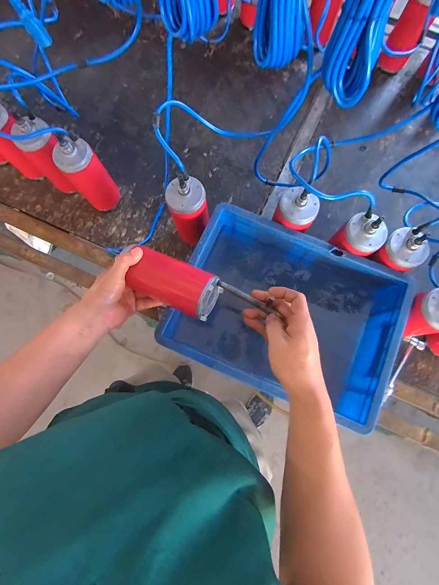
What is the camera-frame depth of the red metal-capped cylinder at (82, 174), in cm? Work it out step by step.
Edges: (58, 141), (114, 207)
Real size across the line of sight ~ 19.3 cm
Size in pixels = sqrt((114 - 58)**2 + (207 - 141)**2) = 87 px
Focal length ~ 280 px
Depth = focal length * real size / size in pixels = 280 * 19.3 / 87 = 62.1 cm
